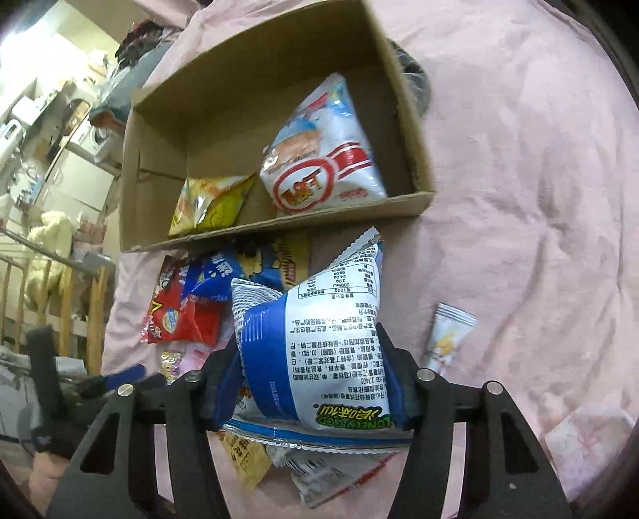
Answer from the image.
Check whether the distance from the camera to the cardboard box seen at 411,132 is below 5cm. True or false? False
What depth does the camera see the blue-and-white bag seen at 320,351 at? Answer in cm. The z-distance from the camera to the blue-and-white bag seen at 320,351 is 9cm.
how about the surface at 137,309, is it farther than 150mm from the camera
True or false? True
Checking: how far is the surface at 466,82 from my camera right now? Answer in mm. The camera sees the surface at 466,82 at a depth of 188mm.
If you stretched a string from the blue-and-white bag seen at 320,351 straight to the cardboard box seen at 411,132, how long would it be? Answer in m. A straight line from the blue-and-white bag seen at 320,351 to the cardboard box seen at 411,132 would be 0.12m long.
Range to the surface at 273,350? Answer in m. The camera sees the surface at 273,350 at a depth of 0.09m.
